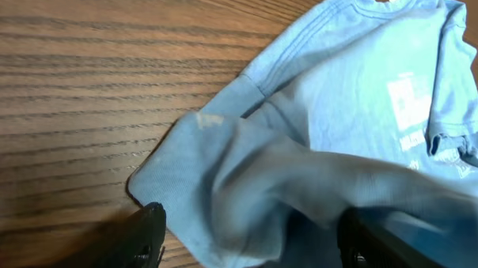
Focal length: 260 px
Input: What forward advance puts the fingertips level with the fabric at pixel (354, 96)?
Output: 0.141 m
Input: In the left-right direction, how far is the fabric at pixel (354, 96) from the fingers?
Output: 0.087 m right
